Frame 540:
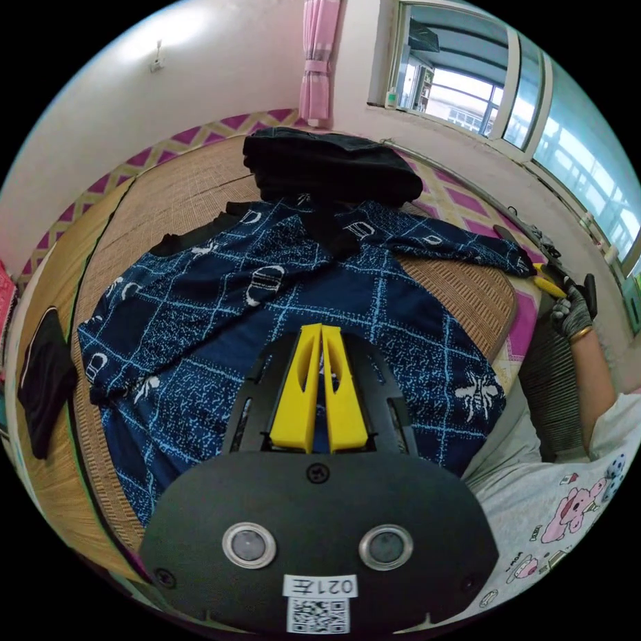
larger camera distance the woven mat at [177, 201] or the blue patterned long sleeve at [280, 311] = The woven mat
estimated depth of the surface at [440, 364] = 7.4 inches
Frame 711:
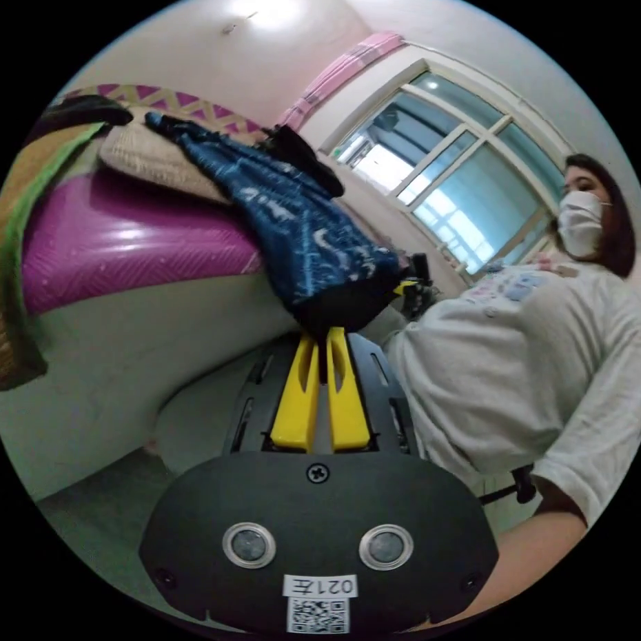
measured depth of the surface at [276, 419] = 2.6 inches
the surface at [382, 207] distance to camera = 46.0 inches
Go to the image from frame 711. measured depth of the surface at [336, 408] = 2.8 inches
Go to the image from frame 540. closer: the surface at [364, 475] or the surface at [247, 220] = The surface at [364, 475]
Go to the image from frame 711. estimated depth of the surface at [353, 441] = 2.3 inches
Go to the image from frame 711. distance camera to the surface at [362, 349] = 3.9 inches
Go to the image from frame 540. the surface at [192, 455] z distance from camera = 5.2 inches
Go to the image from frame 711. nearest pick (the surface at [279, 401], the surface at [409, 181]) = The surface at [279, 401]
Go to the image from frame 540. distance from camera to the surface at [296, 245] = 10.5 inches
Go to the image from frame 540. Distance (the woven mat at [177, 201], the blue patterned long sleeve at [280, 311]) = 20.3 inches
